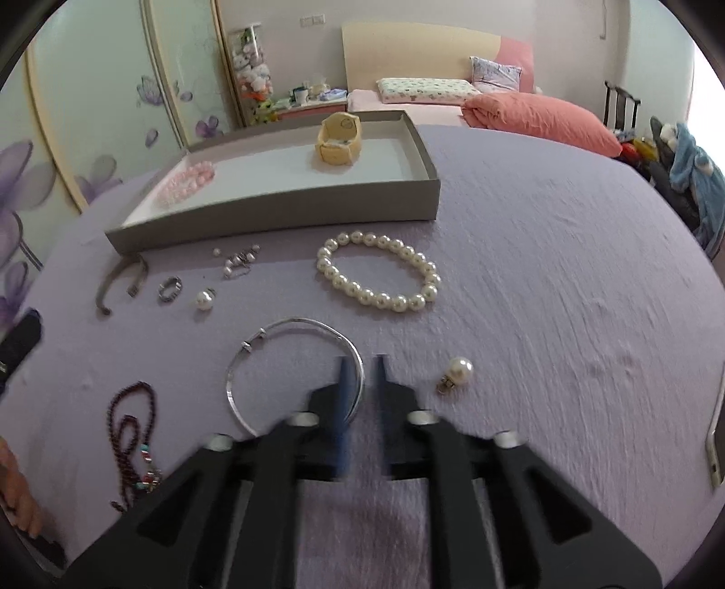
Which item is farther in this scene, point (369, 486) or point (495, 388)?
point (495, 388)

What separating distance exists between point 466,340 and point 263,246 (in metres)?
0.15

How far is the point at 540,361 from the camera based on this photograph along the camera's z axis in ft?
0.41

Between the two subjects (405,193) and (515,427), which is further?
(405,193)

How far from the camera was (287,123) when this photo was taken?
0.31m

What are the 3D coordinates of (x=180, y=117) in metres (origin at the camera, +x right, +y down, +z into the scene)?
(-0.995, -0.967, 1.054)

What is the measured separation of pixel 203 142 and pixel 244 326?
0.34 m

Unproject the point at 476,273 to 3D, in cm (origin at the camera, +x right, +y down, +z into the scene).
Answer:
(7.3, -1.3, 16.7)

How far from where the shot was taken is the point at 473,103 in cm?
104.4

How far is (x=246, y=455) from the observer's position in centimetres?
6.6

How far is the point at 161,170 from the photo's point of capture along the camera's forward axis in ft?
0.92

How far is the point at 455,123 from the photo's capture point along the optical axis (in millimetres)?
1155

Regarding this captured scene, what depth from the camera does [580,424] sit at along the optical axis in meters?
0.10

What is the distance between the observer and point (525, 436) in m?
0.10

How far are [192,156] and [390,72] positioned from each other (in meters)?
1.89

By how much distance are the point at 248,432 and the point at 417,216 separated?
17.5cm

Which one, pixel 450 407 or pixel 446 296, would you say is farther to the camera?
pixel 446 296

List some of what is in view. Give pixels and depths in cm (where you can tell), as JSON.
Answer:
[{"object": "gray tray", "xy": [281, 206], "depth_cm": 18.7}, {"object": "silver bangle", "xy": [290, 326]}, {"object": "purple desk", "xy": [544, 272], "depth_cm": 16.4}]
